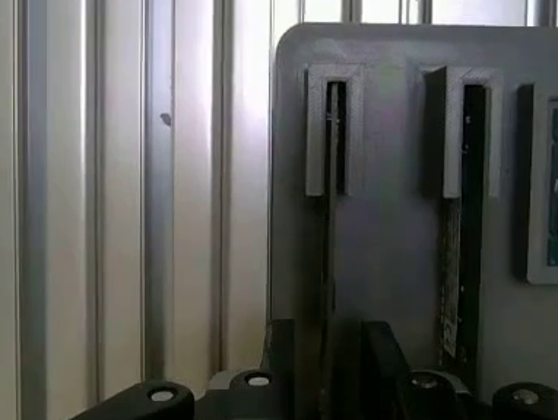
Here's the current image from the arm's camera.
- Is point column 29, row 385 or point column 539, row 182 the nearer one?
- point column 539, row 182
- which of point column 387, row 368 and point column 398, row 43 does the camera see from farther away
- point column 398, row 43
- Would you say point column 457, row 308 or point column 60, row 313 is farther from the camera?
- point column 60, row 313
